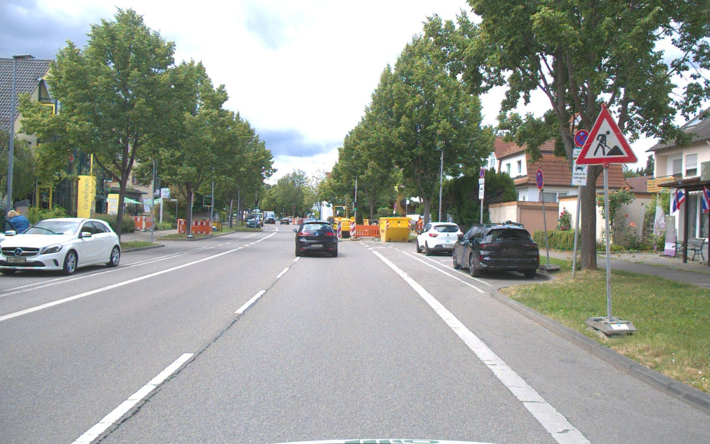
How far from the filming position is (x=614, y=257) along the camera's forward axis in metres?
22.0

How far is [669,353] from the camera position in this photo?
262 inches

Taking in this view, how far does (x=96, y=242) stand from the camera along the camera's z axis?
16.9 meters

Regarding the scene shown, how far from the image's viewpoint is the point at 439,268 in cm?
1933

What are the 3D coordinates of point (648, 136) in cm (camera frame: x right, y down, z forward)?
(877, -238, 1818)

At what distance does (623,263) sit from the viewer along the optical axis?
64.1 ft

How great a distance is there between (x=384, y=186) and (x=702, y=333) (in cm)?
6444

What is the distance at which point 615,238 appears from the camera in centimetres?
2489

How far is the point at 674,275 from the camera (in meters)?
15.6

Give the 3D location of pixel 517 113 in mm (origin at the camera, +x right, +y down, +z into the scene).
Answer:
(5326, -3390, 20328)

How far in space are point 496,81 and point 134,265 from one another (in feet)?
42.1

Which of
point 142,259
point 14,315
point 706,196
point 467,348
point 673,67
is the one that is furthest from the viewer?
point 142,259

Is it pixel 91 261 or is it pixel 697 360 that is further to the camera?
pixel 91 261

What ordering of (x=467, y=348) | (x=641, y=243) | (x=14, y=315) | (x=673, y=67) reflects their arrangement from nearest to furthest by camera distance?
(x=467, y=348)
(x=14, y=315)
(x=673, y=67)
(x=641, y=243)

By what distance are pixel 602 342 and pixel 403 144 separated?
111 ft

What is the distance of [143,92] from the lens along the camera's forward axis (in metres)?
25.5

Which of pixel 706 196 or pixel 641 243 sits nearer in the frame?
pixel 706 196

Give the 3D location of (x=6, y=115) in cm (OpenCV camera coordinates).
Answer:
(-2428, -669, 4095)

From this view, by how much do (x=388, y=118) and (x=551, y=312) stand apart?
107 ft

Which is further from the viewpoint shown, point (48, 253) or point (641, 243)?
point (641, 243)

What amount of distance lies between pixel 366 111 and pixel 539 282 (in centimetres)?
3129

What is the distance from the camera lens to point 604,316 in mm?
8494

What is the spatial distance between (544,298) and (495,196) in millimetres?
33196
